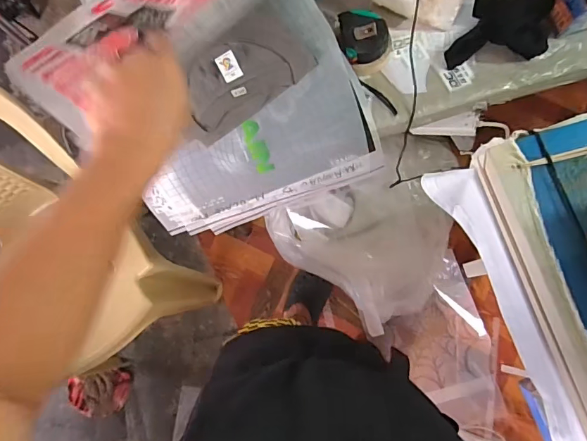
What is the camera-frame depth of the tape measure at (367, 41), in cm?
65.8
